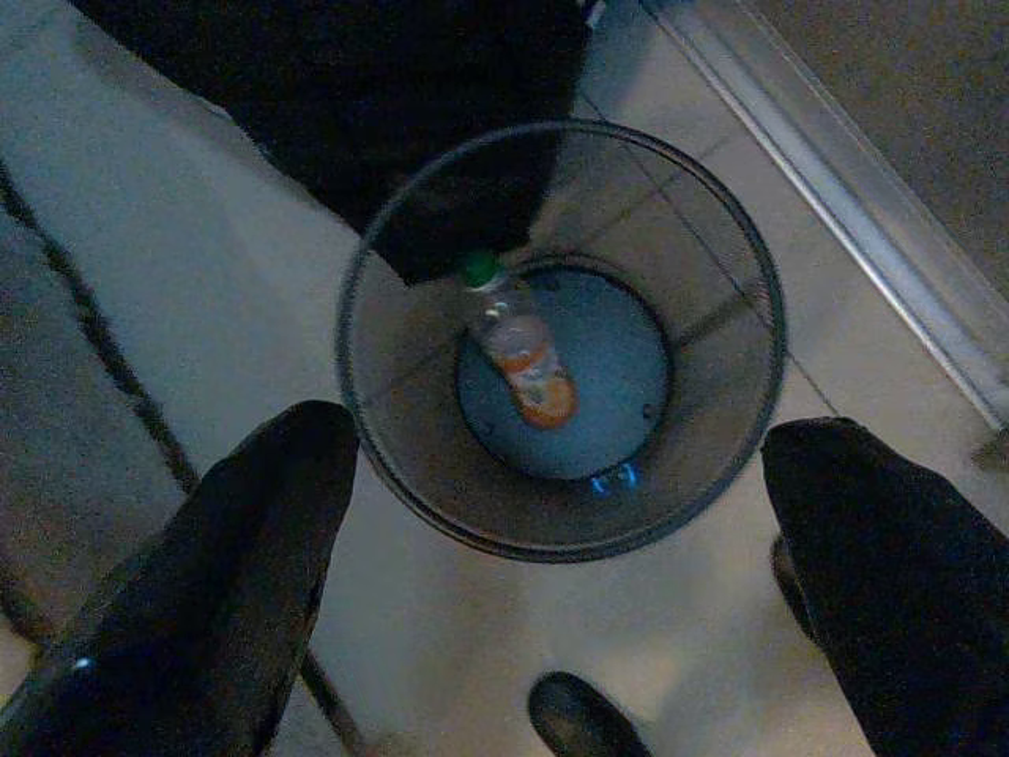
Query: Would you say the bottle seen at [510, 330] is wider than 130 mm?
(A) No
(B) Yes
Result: A
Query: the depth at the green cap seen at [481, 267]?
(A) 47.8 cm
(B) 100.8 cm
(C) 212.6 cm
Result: A
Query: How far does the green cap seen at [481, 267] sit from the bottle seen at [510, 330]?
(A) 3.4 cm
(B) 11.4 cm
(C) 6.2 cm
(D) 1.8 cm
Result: C
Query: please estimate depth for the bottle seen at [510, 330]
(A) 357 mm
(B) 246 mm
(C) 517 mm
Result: C
